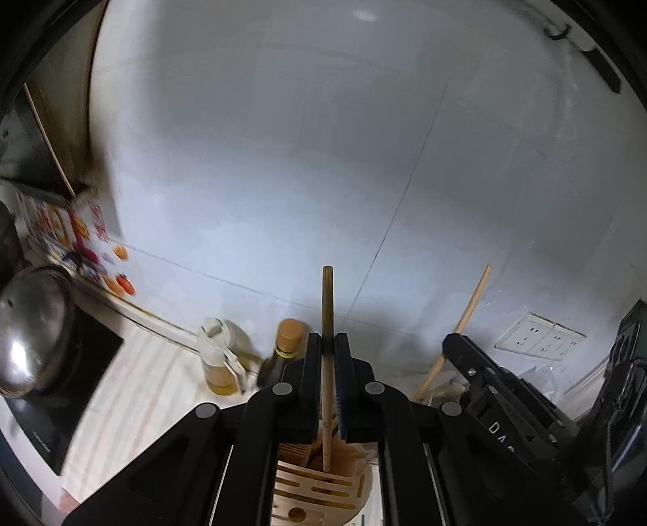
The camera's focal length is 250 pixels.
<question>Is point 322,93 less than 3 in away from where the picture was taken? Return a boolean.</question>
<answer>false</answer>
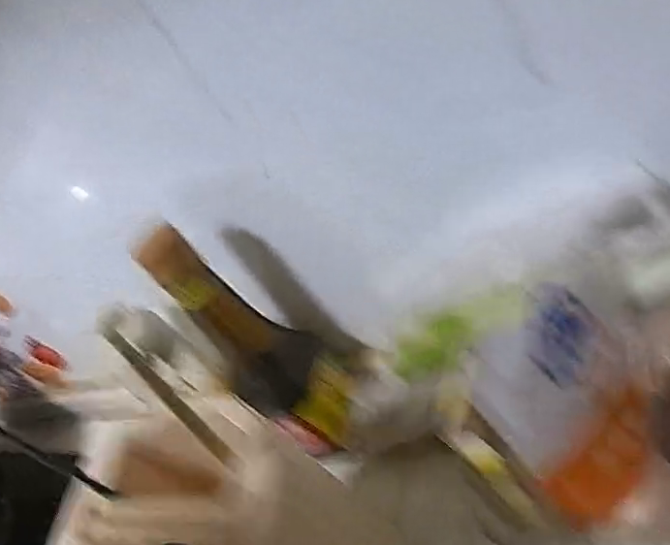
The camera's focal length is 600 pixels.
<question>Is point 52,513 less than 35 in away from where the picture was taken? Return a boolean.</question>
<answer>true</answer>
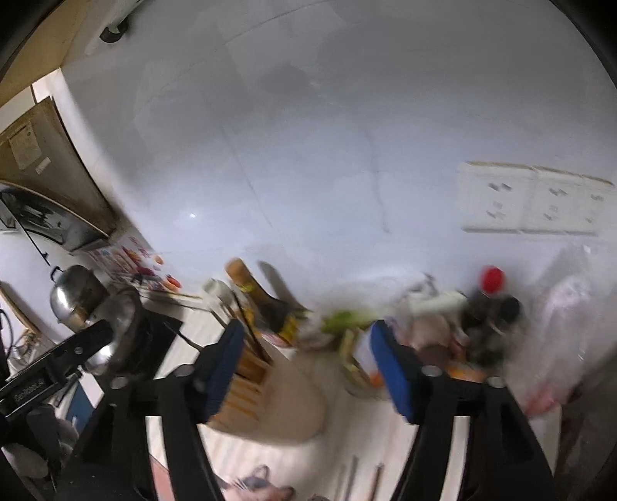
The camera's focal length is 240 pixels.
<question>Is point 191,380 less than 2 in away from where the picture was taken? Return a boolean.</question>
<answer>false</answer>
